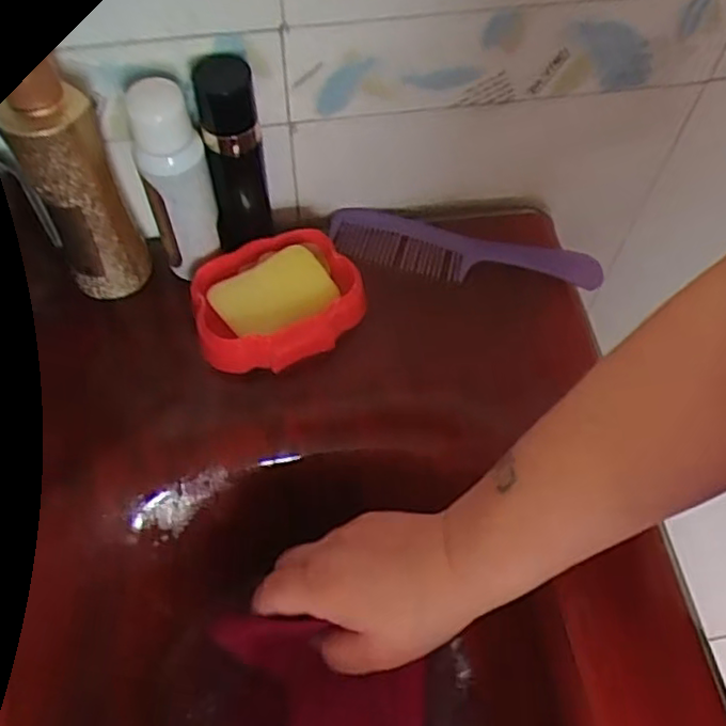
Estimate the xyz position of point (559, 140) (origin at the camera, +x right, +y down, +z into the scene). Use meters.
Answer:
(0.148, -0.168, 0.539)

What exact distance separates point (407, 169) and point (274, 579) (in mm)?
310

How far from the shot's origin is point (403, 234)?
0.558 metres

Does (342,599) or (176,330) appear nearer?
(342,599)

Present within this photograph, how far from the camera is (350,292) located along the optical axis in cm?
49.9

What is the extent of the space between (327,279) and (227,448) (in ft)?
0.449

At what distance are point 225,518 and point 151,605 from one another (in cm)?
7.2

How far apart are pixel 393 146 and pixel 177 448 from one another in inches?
10.30

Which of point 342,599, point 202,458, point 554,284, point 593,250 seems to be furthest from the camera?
point 593,250

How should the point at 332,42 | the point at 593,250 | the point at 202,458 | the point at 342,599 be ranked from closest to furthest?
the point at 342,599 < the point at 332,42 < the point at 202,458 < the point at 593,250

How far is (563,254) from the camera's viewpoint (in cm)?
55.0

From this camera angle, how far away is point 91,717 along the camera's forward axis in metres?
0.436

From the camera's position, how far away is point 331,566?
40.4 centimetres

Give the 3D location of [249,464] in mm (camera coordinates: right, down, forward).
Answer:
(-77, 69, 487)

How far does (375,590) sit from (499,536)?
0.243 ft

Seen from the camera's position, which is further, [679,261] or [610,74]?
[679,261]

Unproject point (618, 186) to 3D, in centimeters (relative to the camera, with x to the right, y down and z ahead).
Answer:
(21.0, -14.5, 58.8)

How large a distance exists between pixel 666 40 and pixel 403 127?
0.594 ft

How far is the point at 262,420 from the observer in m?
0.494

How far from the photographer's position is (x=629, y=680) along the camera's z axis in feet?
1.488

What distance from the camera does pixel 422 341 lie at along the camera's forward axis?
527mm

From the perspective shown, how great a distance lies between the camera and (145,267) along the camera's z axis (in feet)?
1.707

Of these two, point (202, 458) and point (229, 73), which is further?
point (202, 458)
